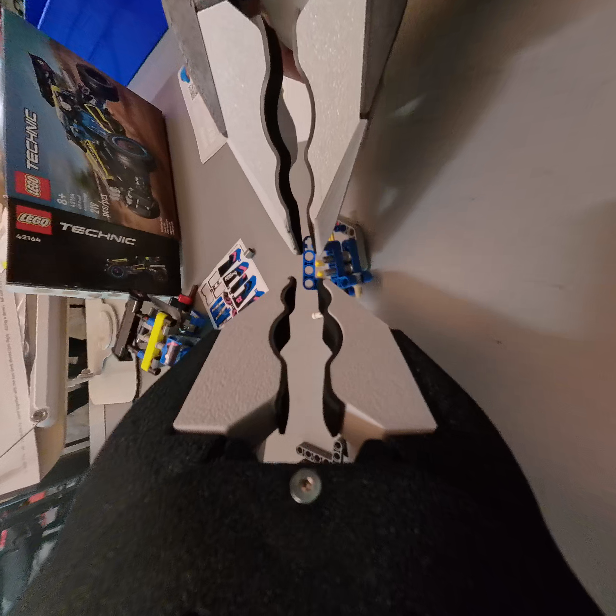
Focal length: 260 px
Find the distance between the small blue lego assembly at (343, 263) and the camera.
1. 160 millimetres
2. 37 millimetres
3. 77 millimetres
1
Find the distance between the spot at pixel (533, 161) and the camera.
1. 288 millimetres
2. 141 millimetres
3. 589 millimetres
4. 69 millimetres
2
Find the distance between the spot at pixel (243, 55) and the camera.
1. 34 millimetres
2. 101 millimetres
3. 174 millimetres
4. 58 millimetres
2
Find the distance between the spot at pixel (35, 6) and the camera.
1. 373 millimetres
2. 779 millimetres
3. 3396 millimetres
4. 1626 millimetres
1
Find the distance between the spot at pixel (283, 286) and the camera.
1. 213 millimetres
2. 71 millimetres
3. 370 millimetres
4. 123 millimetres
4
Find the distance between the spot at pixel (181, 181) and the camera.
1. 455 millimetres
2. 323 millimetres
2
